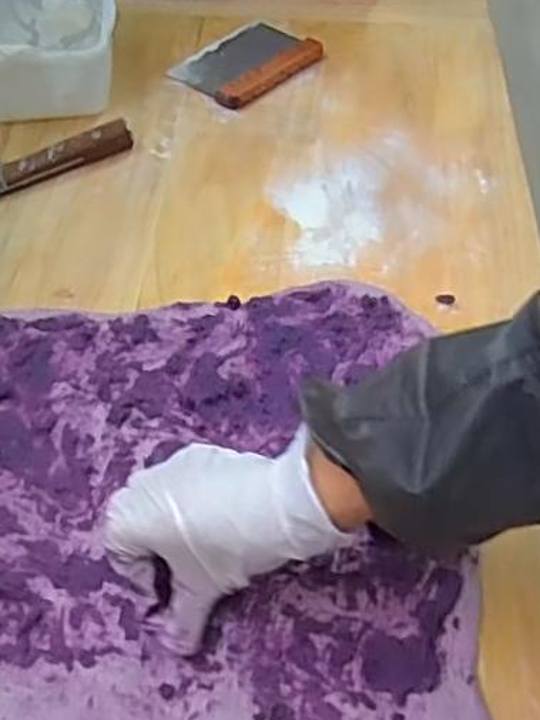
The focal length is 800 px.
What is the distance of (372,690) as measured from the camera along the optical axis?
486 mm

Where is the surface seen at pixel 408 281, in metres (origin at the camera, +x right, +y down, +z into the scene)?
(0.115, -0.067, 0.669)

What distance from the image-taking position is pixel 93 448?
57.1 cm

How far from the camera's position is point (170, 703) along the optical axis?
48.6 centimetres

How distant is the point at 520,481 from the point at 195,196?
0.455 metres

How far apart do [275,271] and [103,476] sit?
22.2cm

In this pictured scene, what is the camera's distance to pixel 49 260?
0.685m

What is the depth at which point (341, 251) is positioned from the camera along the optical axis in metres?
0.689

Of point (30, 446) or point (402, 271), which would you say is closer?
point (30, 446)

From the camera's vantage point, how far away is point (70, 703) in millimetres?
487

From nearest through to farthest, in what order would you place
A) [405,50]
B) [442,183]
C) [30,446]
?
[30,446] < [442,183] < [405,50]

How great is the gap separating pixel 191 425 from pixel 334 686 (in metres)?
0.186

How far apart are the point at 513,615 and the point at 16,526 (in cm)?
31.4

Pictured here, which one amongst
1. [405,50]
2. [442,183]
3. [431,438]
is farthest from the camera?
[405,50]

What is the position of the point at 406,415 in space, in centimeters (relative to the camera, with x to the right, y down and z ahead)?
(6.8, 2.6, 40.9)

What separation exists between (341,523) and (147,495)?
118mm

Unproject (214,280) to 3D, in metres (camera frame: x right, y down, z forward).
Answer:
(-0.046, -0.068, 0.668)

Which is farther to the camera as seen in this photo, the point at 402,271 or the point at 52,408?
the point at 402,271

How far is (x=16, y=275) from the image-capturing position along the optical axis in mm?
678

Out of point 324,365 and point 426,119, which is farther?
point 426,119

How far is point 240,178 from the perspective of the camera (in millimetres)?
758

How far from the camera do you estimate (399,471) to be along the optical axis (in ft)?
1.292

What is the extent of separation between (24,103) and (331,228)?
0.338 meters
